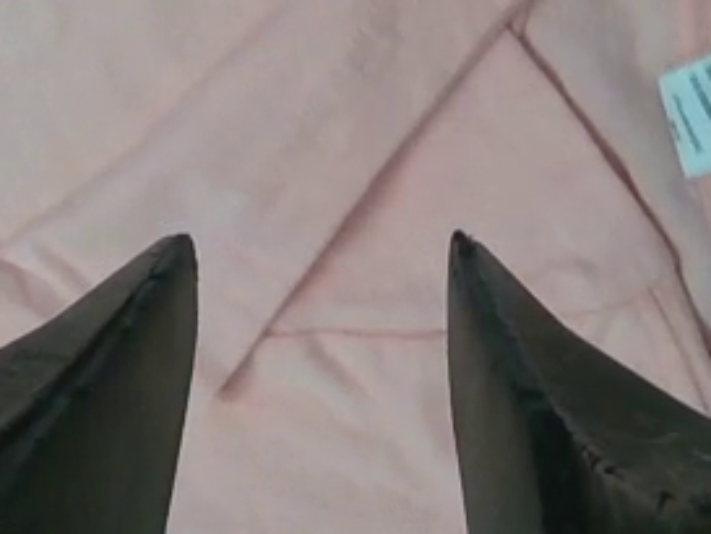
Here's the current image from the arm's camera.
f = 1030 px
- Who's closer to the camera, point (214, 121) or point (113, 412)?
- point (113, 412)
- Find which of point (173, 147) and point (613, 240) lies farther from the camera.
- point (173, 147)
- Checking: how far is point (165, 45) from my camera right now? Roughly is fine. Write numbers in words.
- three hundred millimetres
